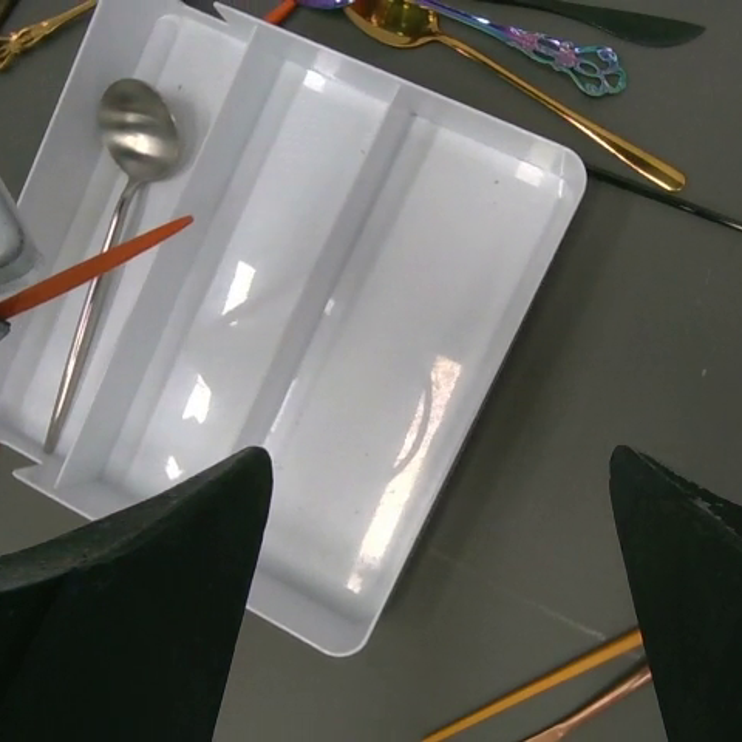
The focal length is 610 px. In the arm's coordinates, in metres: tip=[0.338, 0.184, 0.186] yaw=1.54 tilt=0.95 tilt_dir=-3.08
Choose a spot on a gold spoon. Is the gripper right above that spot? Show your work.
Gold spoon: pixel (503, 78)
Where the gripper would land: (485, 438)
Offset right in the picture ~ 0.010 m
Offset up in the picture ~ 0.190 m
Picture right, in the arm's axes = (cos(yaw), sin(yaw)) = (cos(1.54), sin(1.54)) = (0.031, 1.000)
Picture up, in the arm's axes = (-sin(yaw), cos(yaw)) = (-1.000, 0.031)
Move = offset right * picture right + offset up * picture up = 0.010 * (0.031, 1.000) + 0.190 * (-1.000, 0.031) = (-0.190, 0.016) m
Goal = tip + move = (0.338, 0.184) + (-0.190, 0.016) = (0.148, 0.200) m
Length of the move = sqrt((-0.190)**2 + 0.016**2) = 0.191 m
Lined up (within 0.02 m)? 0.191 >= 0.02, so no
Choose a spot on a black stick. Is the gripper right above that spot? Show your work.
Black stick: pixel (685, 204)
Where the gripper would land: (485, 438)
Offset right in the picture ~ 0.101 m
Offset up in the picture ~ 0.118 m
Picture right, in the arm's axes = (cos(yaw), sin(yaw)) = (cos(1.54), sin(1.54)) = (0.031, 1.000)
Picture up, in the arm's axes = (-sin(yaw), cos(yaw)) = (-1.000, 0.031)
Move = offset right * picture right + offset up * picture up = 0.101 * (0.031, 1.000) + 0.118 * (-1.000, 0.031) = (-0.115, 0.105) m
Goal = tip + move = (0.338, 0.184) + (-0.115, 0.105) = (0.223, 0.289) m
Length of the move = sqrt((-0.115)**2 + 0.105**2) = 0.156 m
Lined up (within 0.02 m)? 0.156 >= 0.02, so no
